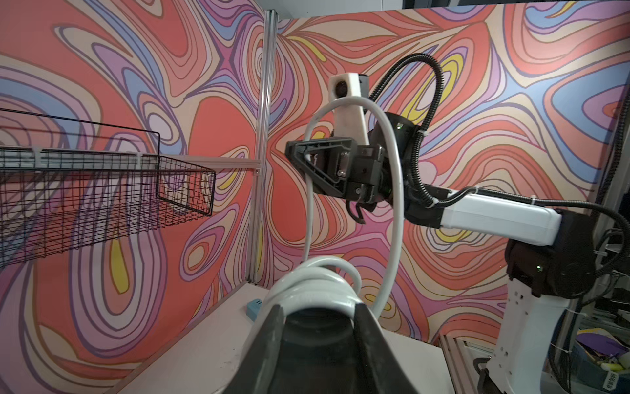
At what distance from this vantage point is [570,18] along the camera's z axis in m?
0.56

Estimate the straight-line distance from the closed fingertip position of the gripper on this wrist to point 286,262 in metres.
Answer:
0.83

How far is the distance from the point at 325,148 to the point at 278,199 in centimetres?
64.8

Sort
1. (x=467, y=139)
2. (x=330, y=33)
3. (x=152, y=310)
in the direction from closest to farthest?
(x=152, y=310), (x=467, y=139), (x=330, y=33)

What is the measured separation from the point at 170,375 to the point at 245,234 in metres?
0.45

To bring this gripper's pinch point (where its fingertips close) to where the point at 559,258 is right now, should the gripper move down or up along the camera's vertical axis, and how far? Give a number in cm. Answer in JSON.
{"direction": "down", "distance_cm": 4.1}

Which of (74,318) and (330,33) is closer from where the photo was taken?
(74,318)

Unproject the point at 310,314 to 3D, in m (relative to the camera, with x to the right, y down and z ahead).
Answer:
(-0.003, 0.051, 0.100)

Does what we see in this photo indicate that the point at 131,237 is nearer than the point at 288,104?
Yes

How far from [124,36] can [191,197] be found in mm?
350

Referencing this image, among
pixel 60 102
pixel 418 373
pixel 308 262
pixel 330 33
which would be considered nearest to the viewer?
pixel 308 262

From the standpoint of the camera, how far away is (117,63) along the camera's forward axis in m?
0.42

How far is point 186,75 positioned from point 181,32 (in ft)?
0.28

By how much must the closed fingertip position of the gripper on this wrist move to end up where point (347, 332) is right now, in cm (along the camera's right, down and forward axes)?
(1.3, 0.3, -0.5)

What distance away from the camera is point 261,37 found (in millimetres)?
779

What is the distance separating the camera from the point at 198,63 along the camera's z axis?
1.890ft

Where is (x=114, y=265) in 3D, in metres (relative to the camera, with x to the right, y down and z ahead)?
(-0.421, 0.140, 0.459)

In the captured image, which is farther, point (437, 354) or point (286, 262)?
point (286, 262)

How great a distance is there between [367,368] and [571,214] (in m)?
0.46

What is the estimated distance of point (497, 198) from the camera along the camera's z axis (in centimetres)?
35.6

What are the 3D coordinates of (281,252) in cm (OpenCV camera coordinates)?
(-14.1, 22.3, 88.9)

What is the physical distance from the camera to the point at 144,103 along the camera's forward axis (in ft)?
1.54

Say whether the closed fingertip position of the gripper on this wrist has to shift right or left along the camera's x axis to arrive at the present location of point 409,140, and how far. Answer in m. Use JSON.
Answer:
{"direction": "right", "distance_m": 0.142}

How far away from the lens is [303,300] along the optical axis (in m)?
0.10

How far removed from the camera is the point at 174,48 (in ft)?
1.68

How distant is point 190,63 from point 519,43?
867 mm

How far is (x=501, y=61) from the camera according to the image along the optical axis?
60.5 cm
